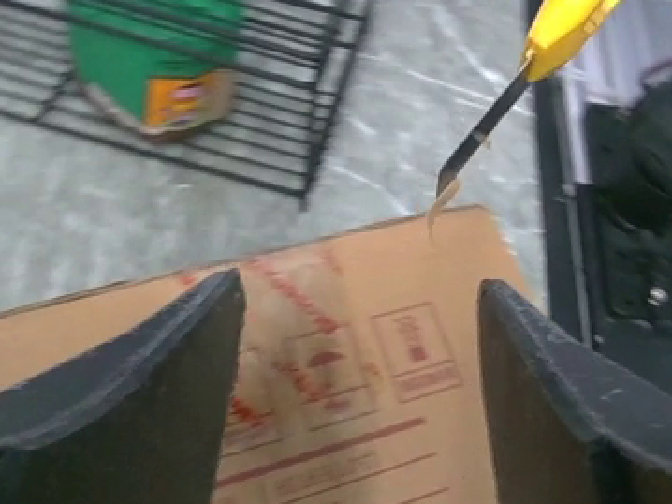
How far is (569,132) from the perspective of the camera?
61.4 cm

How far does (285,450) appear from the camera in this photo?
218 millimetres

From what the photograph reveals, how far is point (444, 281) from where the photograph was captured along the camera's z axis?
247mm

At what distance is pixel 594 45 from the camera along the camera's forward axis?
2.188 feet

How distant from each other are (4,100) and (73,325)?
1.353ft

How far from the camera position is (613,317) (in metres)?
0.53

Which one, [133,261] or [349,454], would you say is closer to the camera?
[349,454]

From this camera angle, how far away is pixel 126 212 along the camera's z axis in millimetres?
545

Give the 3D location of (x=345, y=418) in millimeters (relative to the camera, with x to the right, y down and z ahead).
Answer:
(3, 50, 224)

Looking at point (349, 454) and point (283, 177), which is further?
point (283, 177)

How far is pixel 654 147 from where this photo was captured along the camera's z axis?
1.567 feet

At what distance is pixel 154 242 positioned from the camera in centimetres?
53.6

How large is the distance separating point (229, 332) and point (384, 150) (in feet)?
1.53

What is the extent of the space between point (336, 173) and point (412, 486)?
38.4 cm

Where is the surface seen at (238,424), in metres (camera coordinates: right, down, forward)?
(-0.028, 0.050, 0.220)

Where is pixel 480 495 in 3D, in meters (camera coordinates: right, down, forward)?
(0.043, 0.071, 0.217)

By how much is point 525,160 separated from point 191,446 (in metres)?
0.53

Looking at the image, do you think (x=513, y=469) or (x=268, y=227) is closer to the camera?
(x=513, y=469)

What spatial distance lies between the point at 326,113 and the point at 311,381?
1.312ft

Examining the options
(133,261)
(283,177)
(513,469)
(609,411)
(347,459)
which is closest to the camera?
(609,411)

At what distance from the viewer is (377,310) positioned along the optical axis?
24.1cm

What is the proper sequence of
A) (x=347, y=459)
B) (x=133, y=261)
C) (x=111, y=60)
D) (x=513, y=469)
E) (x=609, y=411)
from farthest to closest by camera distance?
1. (x=133, y=261)
2. (x=111, y=60)
3. (x=347, y=459)
4. (x=513, y=469)
5. (x=609, y=411)

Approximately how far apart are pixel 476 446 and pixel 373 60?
1.542 feet
